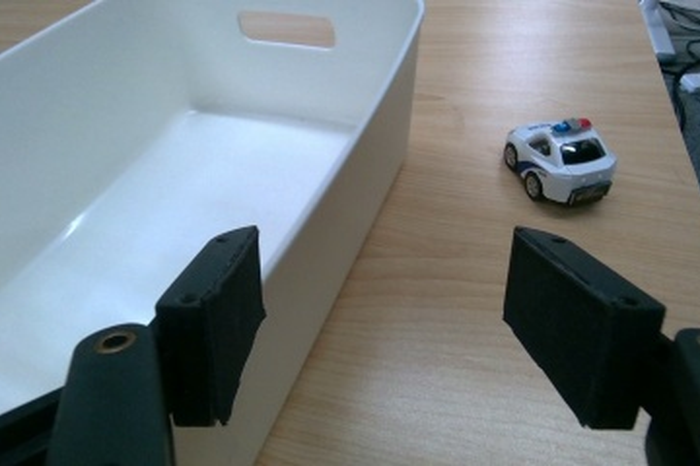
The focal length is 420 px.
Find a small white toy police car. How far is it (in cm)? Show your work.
Position in the image: (559, 156)
Opposite edges: (555, 123), (565, 202)
Size in pixels = √((565 - 555)² + (202 - 123)²) = 80 px
Actual size ≈ 4.3 cm
Depth = focal length × actual size / size in pixels = 420 × 4.3 / 80 = 22.6 cm
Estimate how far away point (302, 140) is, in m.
0.30
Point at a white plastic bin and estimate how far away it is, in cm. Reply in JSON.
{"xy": [152, 131], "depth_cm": 30.6}
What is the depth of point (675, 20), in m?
1.66
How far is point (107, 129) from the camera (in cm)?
27.6
